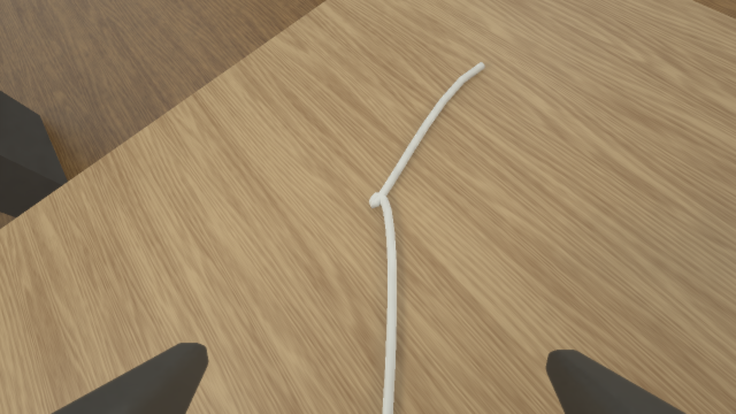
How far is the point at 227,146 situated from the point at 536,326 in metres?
0.22

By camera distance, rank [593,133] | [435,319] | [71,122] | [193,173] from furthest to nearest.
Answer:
[71,122]
[193,173]
[593,133]
[435,319]

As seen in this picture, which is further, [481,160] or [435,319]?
[481,160]

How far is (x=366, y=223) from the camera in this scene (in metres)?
0.21

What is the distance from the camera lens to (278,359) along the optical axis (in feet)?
0.62

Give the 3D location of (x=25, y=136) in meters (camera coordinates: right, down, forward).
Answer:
(-1.395, -0.288, 1.455)

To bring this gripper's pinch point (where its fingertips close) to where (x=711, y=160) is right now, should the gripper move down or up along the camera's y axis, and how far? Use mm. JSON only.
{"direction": "up", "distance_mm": 63}

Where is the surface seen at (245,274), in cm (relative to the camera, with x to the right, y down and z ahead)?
(-7.2, 4.0, 21.1)

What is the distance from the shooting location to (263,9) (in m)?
1.73

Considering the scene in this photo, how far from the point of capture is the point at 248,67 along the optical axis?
0.28 meters

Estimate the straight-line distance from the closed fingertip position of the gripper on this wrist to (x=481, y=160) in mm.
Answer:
155

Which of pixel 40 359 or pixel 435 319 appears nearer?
pixel 435 319

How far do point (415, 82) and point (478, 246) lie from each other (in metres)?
0.12

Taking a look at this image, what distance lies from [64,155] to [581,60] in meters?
1.98

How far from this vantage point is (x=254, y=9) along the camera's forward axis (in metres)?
1.74

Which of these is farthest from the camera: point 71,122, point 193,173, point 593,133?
point 71,122

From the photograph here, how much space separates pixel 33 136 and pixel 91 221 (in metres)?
1.78

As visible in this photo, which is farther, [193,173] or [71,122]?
[71,122]

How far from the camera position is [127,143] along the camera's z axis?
27.1cm

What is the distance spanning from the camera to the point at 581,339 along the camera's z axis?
0.17 metres

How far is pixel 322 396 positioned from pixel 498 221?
0.13 metres

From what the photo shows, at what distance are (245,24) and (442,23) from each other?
1741mm

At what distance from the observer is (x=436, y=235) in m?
0.20

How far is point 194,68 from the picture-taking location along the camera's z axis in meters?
1.64

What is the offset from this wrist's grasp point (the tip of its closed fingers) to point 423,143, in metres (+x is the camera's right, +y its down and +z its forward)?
(0.033, -0.079, 0.135)

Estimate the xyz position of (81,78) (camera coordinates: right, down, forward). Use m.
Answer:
(-1.411, -0.631, 1.755)

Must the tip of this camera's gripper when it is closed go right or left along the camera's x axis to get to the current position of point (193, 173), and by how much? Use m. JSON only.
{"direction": "left", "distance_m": 0.123}
